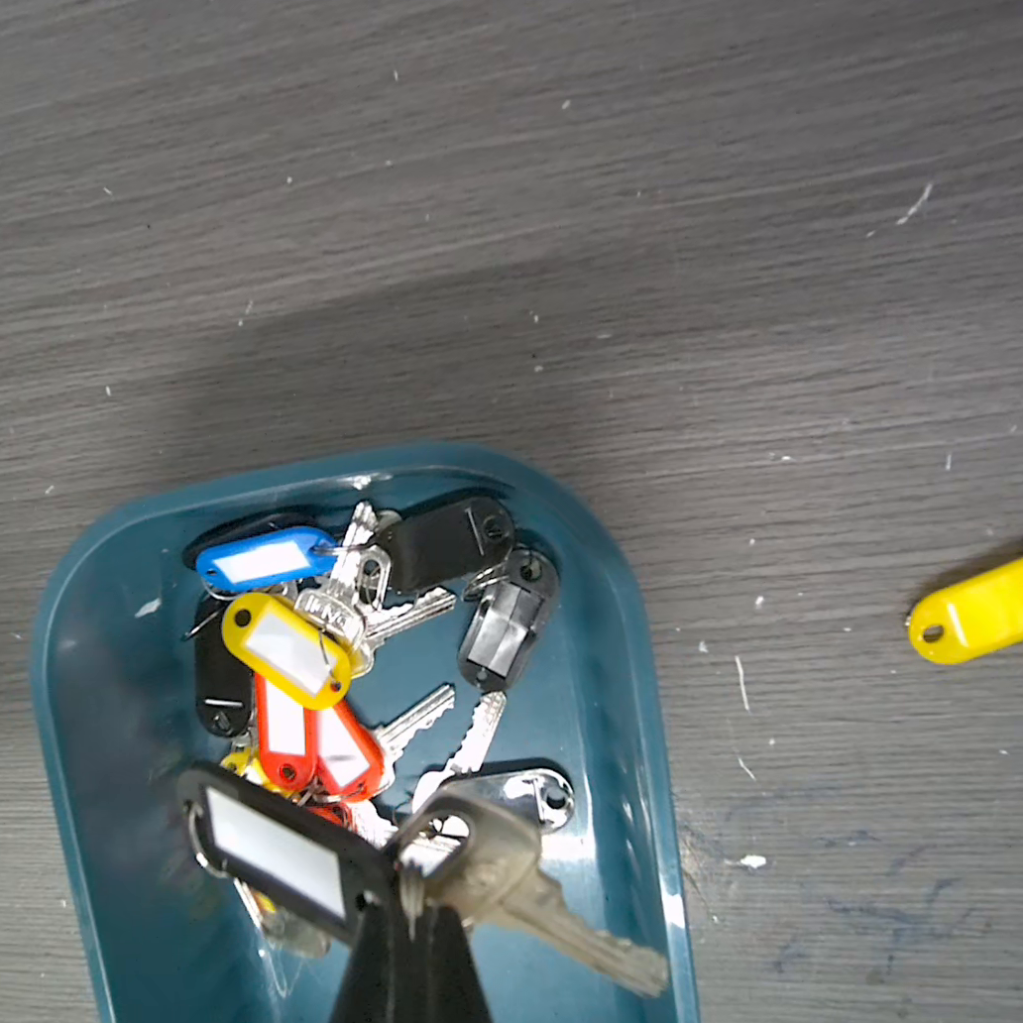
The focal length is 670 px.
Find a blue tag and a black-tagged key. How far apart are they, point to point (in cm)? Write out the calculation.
Blue tag: pixel (284, 556), depth ~ 20.7 cm
Black-tagged key: pixel (442, 543), depth ~ 19.9 cm
Difference across the image ~ 4.9 cm
Depth difference = 20.7 - 19.9 = 0.8 cm
Distance = sqrt(difference across the image**2 + depth difference**2) = sqrt(4.9**2 + 0.8**2) = 5.0 cm
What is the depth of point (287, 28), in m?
0.214
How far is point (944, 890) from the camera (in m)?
0.207
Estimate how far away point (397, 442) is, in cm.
22.4
